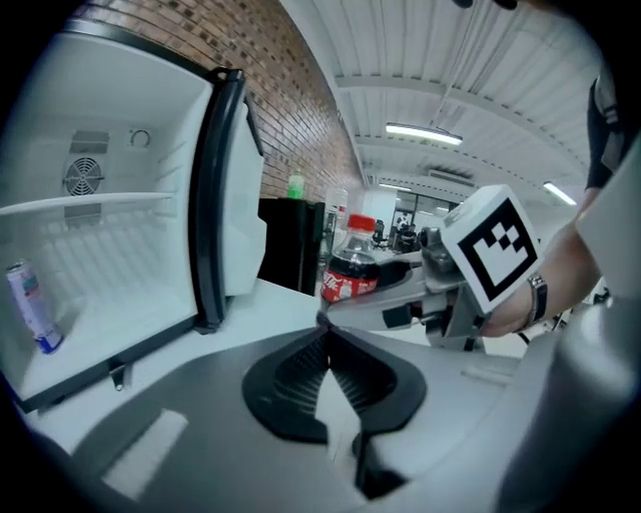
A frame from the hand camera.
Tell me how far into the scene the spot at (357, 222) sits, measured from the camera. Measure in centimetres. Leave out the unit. 15.5
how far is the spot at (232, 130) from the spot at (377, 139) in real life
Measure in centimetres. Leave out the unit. 378.3
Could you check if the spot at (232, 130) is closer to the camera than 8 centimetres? nope
